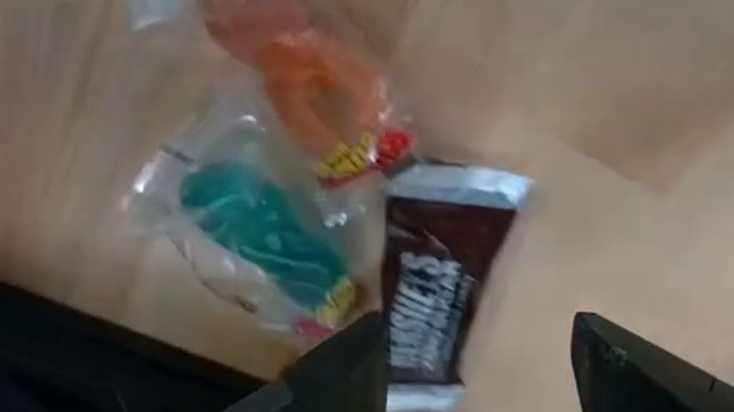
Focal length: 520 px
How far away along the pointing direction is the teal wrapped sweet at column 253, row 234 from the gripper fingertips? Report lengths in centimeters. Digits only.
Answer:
1.5
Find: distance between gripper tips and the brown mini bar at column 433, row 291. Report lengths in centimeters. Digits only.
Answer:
2.7
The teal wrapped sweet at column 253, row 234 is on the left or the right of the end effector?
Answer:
left
